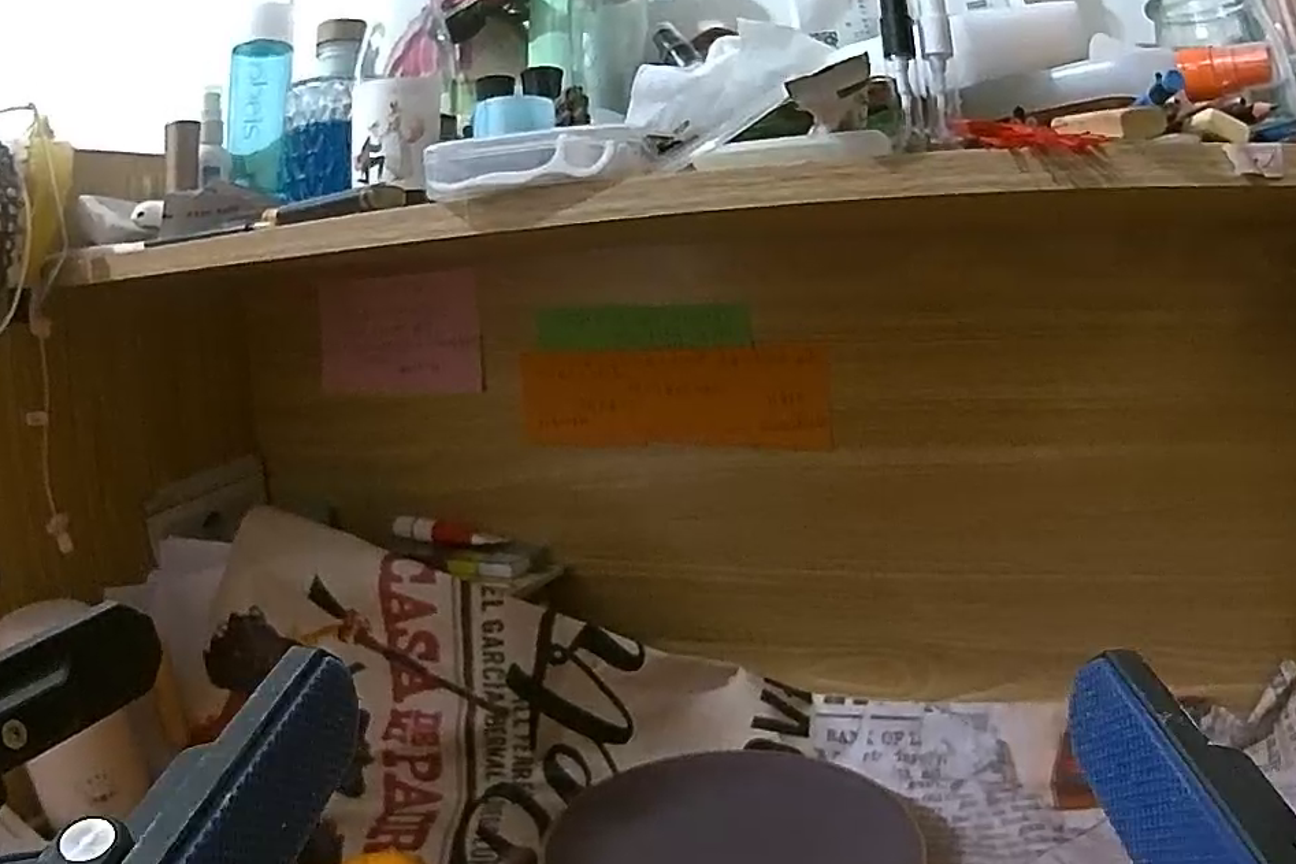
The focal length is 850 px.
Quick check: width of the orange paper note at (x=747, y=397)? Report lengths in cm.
It's about 6.0 centimeters across.

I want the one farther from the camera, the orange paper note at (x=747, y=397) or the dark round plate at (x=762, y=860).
I'd go with the orange paper note.

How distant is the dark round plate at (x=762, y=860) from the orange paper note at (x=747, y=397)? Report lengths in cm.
27.4 centimeters

